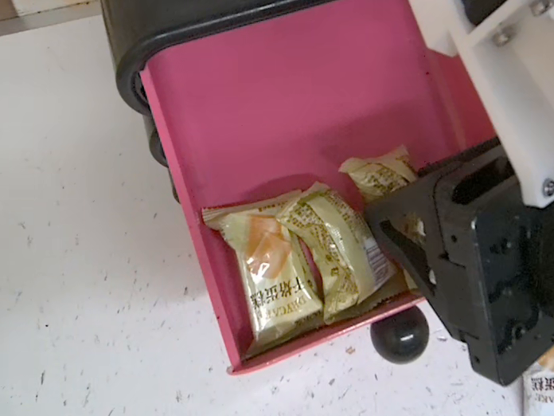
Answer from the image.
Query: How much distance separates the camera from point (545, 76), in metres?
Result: Looks like 0.172 metres.
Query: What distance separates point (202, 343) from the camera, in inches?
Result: Somewhere near 15.1 inches.
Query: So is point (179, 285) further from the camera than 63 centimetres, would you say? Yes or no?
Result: No
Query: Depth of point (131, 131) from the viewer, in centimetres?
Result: I'd estimate 45.4 centimetres.
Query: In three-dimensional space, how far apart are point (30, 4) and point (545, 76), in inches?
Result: Somewhere around 19.7 inches.
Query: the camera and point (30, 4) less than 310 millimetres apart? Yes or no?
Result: No
